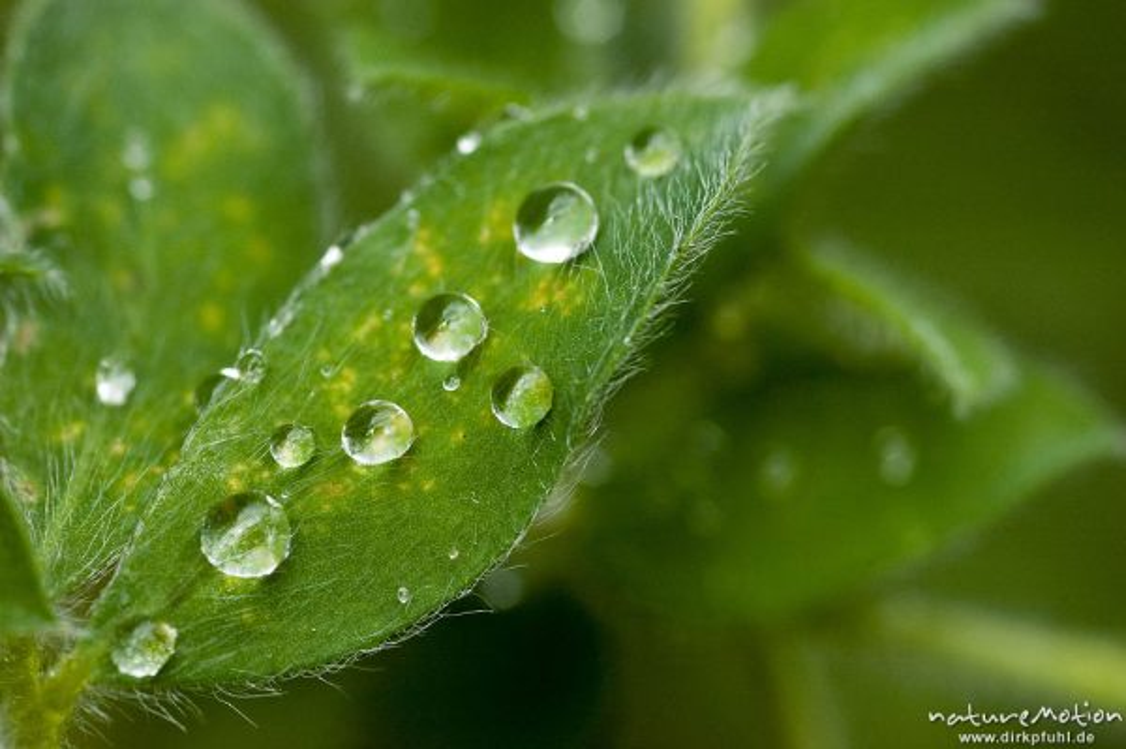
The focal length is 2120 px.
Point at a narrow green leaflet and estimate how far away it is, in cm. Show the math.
Position in the image: (425, 387)
Edge pixels: (132, 680), (734, 94)
Size in pixels = sqrt((734 - 132)^2 + (680 - 94)^2) = 840 px
Actual size: about 1.8 cm
Distance from the camera = focal length * actual size / size in pixels = 2120 * 1.8 / 840 = 4.5 cm
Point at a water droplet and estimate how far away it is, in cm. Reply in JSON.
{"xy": [246, 535], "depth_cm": 4.6}
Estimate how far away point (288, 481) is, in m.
0.046
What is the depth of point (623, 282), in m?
0.046
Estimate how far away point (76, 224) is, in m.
0.059
